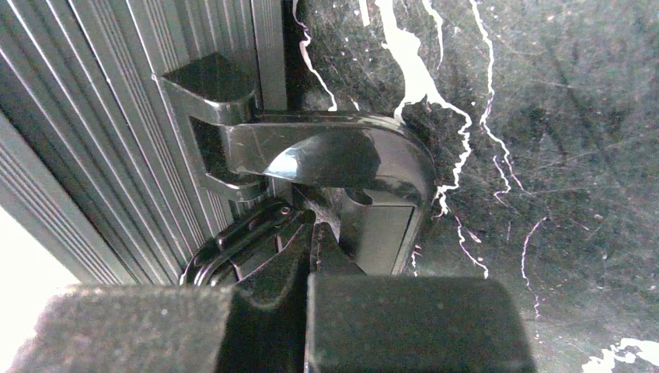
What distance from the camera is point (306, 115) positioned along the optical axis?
0.086 metres

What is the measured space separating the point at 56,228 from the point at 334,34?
0.088m

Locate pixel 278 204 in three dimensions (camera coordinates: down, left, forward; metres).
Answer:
(0.006, 0.021, 0.139)

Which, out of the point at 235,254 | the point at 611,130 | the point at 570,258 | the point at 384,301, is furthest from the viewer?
the point at 235,254

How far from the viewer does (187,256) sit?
11.5 centimetres

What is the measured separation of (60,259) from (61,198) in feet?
0.057

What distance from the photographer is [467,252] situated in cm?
11.5

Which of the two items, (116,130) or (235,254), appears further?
(235,254)

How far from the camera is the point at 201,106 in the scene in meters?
0.076

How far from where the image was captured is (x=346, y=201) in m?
0.102

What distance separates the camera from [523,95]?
76 millimetres

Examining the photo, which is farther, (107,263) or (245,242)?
(245,242)

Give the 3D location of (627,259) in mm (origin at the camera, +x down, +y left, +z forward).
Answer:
(17, -72, 80)

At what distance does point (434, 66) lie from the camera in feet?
0.282

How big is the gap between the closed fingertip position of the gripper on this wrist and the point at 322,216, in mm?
15

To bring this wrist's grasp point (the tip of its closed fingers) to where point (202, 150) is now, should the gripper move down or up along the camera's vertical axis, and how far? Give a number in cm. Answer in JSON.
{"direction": "up", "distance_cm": 2.8}

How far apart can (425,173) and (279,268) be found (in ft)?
0.158

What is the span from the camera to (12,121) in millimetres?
60

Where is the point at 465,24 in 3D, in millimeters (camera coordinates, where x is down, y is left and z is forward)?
(-37, -31, 75)

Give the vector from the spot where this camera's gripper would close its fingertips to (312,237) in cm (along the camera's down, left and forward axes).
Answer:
(0.0, -0.1, -2.1)

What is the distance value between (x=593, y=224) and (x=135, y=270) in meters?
0.125

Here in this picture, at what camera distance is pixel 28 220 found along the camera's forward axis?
0.070m

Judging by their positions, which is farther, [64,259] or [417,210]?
[417,210]

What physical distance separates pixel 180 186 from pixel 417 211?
7.0cm

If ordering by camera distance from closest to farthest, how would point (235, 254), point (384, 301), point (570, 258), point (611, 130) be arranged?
point (384, 301) → point (611, 130) → point (570, 258) → point (235, 254)

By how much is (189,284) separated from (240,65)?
7.7 centimetres

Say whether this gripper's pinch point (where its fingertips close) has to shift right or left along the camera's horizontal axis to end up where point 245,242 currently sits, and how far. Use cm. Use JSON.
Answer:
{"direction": "left", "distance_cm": 2.4}
